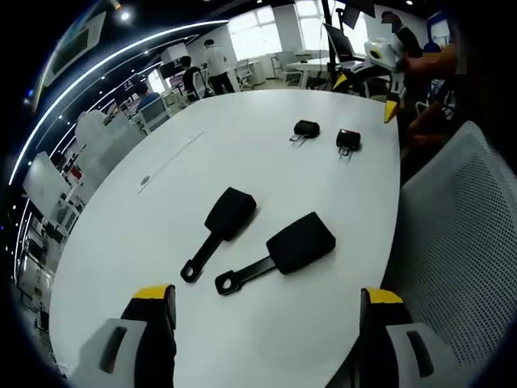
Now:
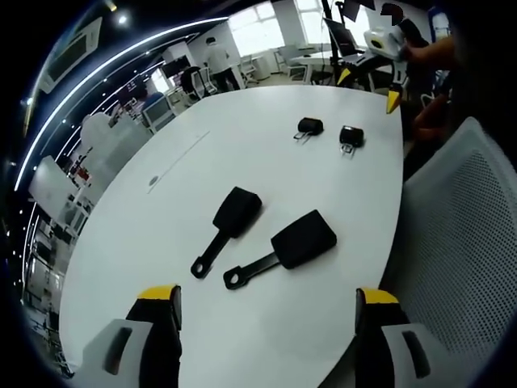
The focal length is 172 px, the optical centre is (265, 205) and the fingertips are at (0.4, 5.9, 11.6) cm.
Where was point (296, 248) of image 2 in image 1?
[293, 252]
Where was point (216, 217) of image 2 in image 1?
[208, 219]
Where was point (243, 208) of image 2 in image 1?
[237, 210]
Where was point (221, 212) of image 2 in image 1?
[214, 213]
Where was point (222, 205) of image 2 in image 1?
[215, 206]
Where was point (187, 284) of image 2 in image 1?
[177, 288]
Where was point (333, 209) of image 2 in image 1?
[330, 211]
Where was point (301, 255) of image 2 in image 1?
[298, 259]
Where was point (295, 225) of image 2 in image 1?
[292, 228]
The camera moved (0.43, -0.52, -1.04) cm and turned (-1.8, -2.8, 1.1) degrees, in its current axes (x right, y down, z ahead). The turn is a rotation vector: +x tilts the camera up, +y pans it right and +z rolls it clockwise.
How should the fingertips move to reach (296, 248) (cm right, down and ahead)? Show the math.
In image 1: (293, 252)
Lens distortion: small
With the camera's turn undone = (293, 252) rotated by (1.8, 2.8, -1.1) degrees = (302, 246)
Shift in x = 302 − 296 = 6 px, too small to triangulate
Depth ≈ 20.0 cm
Right of the camera ≈ 3.7 cm
Down from the camera ≈ 5.2 cm
From the fingertips = (right, down, depth) − fingertips = (3.7, 5.2, 20.0) − (0.4, 5.9, 11.6) = (3.3, -0.7, 8.4) cm
Between the fingers? no
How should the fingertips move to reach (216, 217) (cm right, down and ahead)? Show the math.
In image 1: (208, 219)
Lens distortion: small
With the camera's turn undone = (208, 219) rotated by (1.8, 2.8, -1.1) degrees = (218, 214)
Shift in y = 214 − 217 = -3 px, too small to triangulate
Depth ≈ 26.3 cm
Right of the camera ≈ -7.8 cm
Down from the camera ≈ 2.0 cm
From the fingertips = (right, down, depth) − fingertips = (-7.8, 2.0, 26.3) − (0.4, 5.9, 11.6) = (-8.2, -3.9, 14.7) cm
Between the fingers? no
